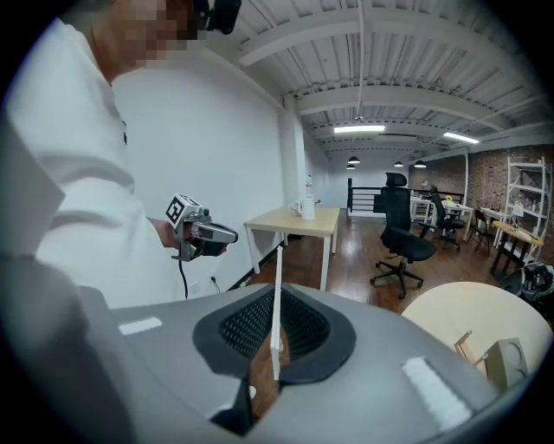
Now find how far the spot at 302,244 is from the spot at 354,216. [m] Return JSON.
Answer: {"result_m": 2.67}
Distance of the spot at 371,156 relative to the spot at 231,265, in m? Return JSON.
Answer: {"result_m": 6.71}
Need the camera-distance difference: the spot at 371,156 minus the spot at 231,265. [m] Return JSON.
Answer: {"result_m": 3.46}
